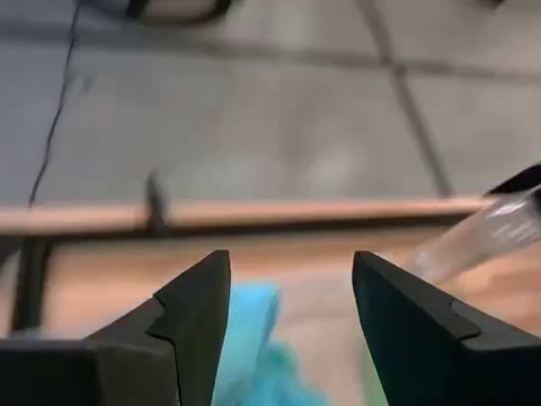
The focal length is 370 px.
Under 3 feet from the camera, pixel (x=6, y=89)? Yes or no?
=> No
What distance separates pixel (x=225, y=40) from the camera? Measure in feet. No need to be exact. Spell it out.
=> Six feet
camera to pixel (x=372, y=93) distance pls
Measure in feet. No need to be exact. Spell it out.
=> Seven feet
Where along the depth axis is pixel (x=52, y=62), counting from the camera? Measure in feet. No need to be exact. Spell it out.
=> Five feet
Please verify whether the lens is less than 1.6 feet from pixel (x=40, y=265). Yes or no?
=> Yes
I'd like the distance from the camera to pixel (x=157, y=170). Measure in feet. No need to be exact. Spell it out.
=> Five feet
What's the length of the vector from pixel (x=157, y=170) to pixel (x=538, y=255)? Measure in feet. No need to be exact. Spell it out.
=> Four feet
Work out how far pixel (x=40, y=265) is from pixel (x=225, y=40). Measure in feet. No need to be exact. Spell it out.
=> Six feet
